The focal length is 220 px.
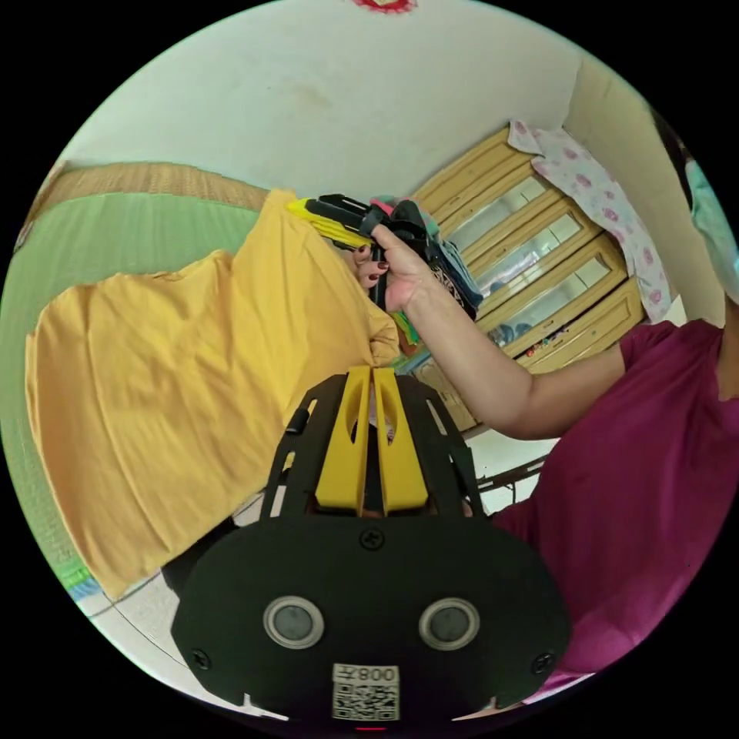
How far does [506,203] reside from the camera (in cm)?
147.8

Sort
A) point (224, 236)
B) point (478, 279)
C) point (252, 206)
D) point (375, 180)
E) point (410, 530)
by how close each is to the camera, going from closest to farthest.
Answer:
point (410, 530) < point (224, 236) < point (252, 206) < point (375, 180) < point (478, 279)

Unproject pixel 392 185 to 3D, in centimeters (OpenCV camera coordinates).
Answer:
(20.5, -183.7, 162.0)

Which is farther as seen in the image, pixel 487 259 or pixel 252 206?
pixel 487 259

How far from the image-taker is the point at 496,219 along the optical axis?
1596 mm

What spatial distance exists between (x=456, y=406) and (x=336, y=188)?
245.2 cm

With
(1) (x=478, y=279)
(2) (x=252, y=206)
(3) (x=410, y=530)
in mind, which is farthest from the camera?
(1) (x=478, y=279)

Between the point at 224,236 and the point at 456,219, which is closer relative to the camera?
the point at 224,236

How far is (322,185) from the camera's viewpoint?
125.1 centimetres

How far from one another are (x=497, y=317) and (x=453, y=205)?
4.081ft

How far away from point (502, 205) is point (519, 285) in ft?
2.79

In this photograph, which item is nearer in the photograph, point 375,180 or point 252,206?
point 252,206

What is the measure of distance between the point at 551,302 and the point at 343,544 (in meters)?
2.47

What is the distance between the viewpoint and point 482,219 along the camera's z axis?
166.3 centimetres

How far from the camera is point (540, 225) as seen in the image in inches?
55.02

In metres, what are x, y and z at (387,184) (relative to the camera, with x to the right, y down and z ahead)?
(0.156, -1.808, 1.576)

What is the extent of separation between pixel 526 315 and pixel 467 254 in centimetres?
84.6

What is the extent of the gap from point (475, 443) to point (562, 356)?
4.454ft

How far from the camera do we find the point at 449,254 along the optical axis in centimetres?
130.7

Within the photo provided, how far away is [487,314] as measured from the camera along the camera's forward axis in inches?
77.93

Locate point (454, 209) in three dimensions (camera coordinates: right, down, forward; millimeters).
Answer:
(844, -1669, 1713)

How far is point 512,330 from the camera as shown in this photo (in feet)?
6.24

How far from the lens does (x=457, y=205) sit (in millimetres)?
1677
